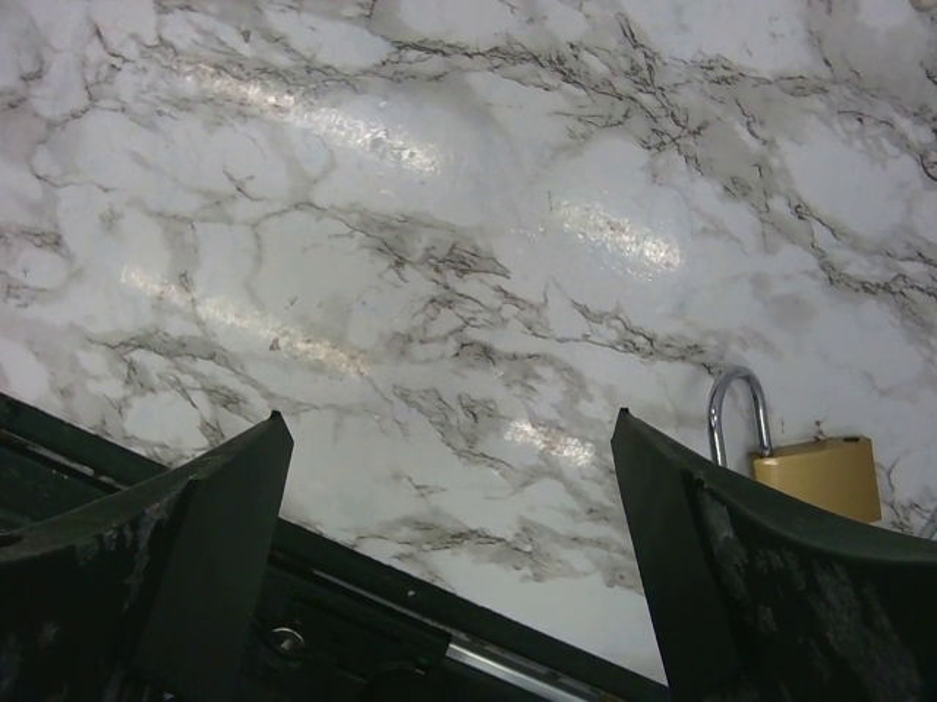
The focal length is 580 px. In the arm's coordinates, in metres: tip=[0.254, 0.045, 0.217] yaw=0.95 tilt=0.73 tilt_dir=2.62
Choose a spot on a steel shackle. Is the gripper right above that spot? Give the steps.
Steel shackle: at (734, 373)
Going straight down, the gripper lands at: (490, 339)
Offset right in the picture ≈ 0.136 m
Offset up in the picture ≈ -0.016 m
Picture right, in the arm's axes = (cos(yaw), sin(yaw)) = (cos(0.95), sin(0.95)) = (0.582, 0.813)
Picture up, in the arm's axes = (-sin(yaw), cos(yaw)) = (-0.813, 0.582)
Move = offset right × picture right + offset up × picture up = 0.136 × (0.582, 0.813) + (-0.016) × (-0.813, 0.582) = (0.092, 0.101) m
Target = tip + move = (0.254, 0.045) + (0.092, 0.101) = (0.346, 0.146) m
Distance to move = √(0.092² + 0.101²) = 0.137 m
Lined up (within 0.02 m)? 0.137 ≥ 0.02, so no
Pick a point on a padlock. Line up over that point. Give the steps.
Padlock: at (827, 474)
Going straight down, the gripper lands at: (490, 339)
Offset right in the picture ≈ 0.198 m
Offset up in the picture ≈ -0.079 m
Picture right, in the arm's axes = (cos(yaw), sin(yaw)) = (cos(0.95), sin(0.95)) = (0.582, 0.813)
Picture up, in the arm's axes = (-sin(yaw), cos(yaw)) = (-0.813, 0.582)
Move = offset right × picture right + offset up × picture up = 0.198 × (0.582, 0.813) + (-0.079) × (-0.813, 0.582) = (0.179, 0.115) m
Target = tip + move = (0.254, 0.045) + (0.179, 0.115) = (0.433, 0.160) m
Distance to move = √(0.179² + 0.115²) = 0.213 m
Already lined up (within 0.02 m)? 0.213 ≥ 0.02, so no
